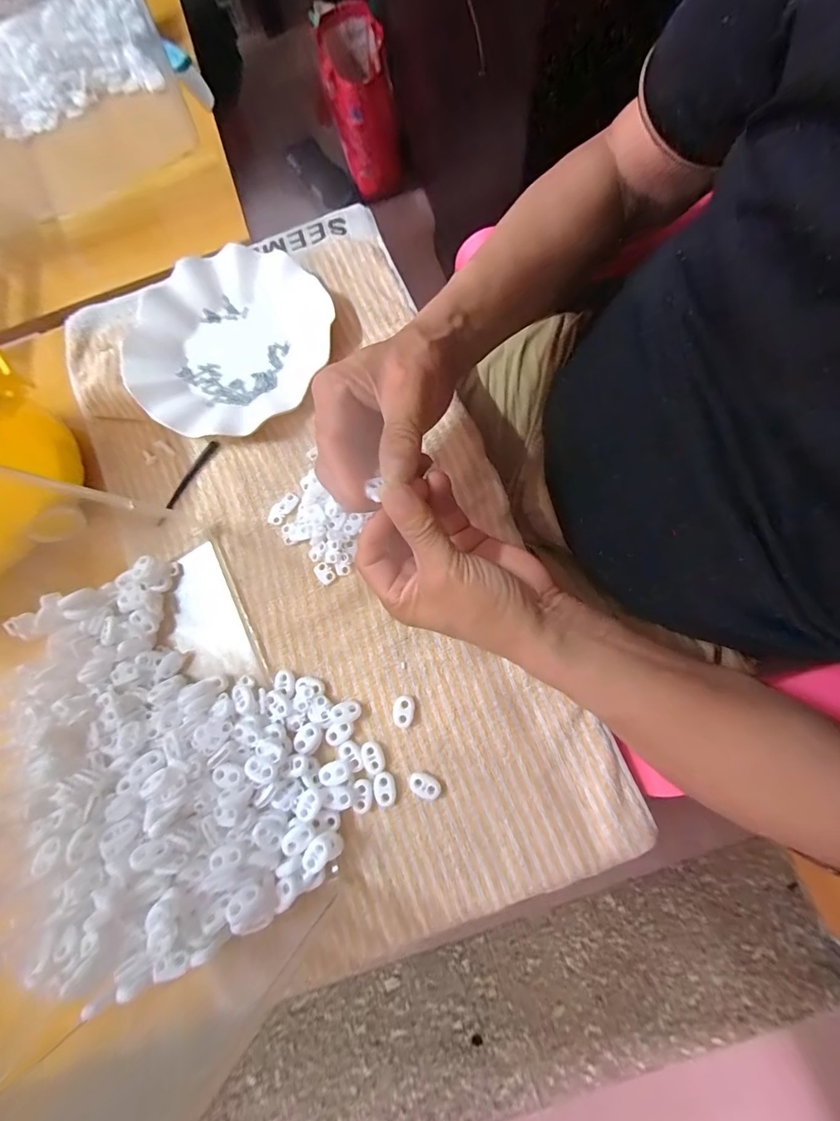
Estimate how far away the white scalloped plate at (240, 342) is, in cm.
38.9
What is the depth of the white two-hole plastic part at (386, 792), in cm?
30.5
